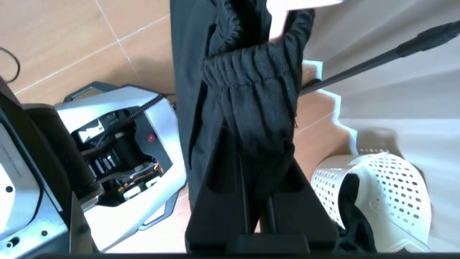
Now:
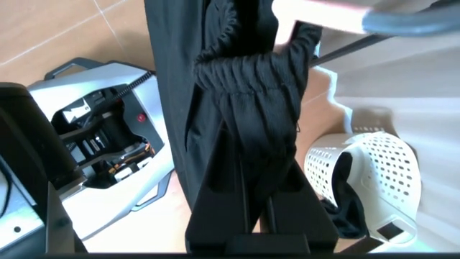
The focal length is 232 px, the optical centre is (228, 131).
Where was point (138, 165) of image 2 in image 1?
[146, 184]
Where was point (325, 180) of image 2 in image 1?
[332, 202]
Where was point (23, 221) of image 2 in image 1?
[50, 226]
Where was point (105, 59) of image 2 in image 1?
[120, 83]
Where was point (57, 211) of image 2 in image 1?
[79, 217]
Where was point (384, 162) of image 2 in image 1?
[391, 184]
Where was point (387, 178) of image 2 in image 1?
[396, 200]
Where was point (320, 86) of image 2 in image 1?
[324, 109]
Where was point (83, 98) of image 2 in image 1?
[98, 119]
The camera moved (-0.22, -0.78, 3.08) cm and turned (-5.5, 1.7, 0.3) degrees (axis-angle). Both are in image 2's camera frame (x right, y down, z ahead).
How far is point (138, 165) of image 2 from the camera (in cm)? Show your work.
Same point in image 1: (146, 184)
Lens distortion: small
With the camera's turn undone = (146, 184) rotated by (5.5, -1.7, -0.3) degrees = (140, 162)
Parallax in y = 162 − 165 = -3 px, too small to triangulate
Estimated depth ≈ 94.7 cm
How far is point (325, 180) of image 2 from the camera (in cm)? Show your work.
Same point in image 1: (332, 202)
Lens distortion: small
With the camera's turn undone = (332, 202) rotated by (5.5, -1.7, -0.3) degrees = (322, 177)
Parallax in x = 322 − 325 = -3 px, too small to triangulate
Estimated depth ≈ 92.8 cm
